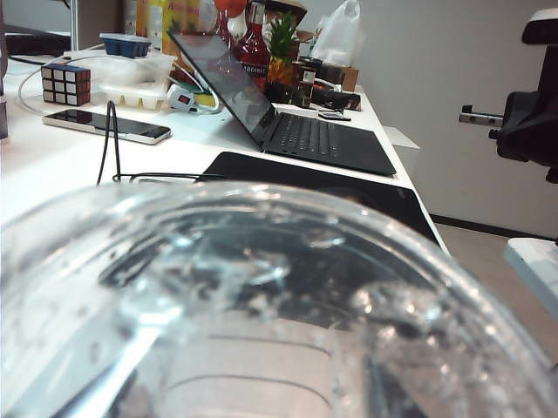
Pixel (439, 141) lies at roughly 6.8 ft from the camera.
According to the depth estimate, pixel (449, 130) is 6.7 ft from the camera.
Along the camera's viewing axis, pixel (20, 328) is 0.7 ft out.
